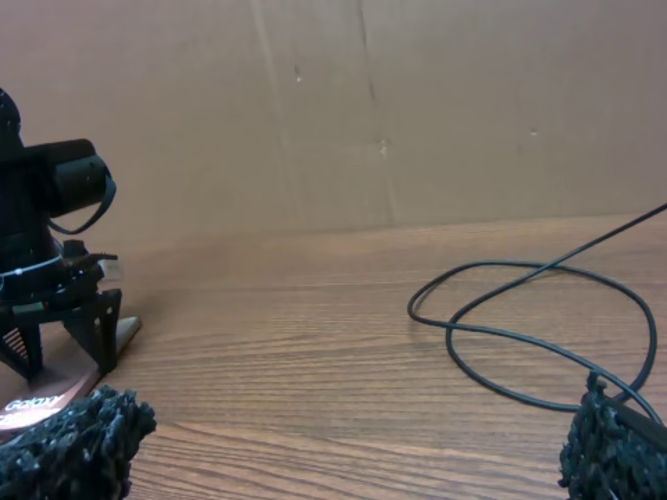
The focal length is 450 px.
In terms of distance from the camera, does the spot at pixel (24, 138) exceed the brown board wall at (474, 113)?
Yes.
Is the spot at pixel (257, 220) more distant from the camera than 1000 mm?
No.
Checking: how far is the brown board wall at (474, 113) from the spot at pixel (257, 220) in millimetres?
The direct distance between the brown board wall at (474, 113) and the spot at pixel (257, 220) works out to 363 mm.
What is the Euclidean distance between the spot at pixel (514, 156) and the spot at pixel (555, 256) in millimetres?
The straight-line distance between the spot at pixel (514, 156) and the spot at pixel (555, 256) is 146 mm.
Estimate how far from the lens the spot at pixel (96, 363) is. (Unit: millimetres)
The distance from the camera to the spot at pixel (96, 363) is 449 mm.
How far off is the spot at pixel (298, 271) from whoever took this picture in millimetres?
The camera sees the spot at pixel (298, 271) at a depth of 584 mm.
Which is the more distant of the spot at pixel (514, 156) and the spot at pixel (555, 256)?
Of the spot at pixel (514, 156) and the spot at pixel (555, 256), the one sitting further away is the spot at pixel (514, 156).
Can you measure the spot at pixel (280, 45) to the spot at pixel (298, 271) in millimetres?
The segment joining the spot at pixel (280, 45) and the spot at pixel (298, 271) has a length of 298 mm.
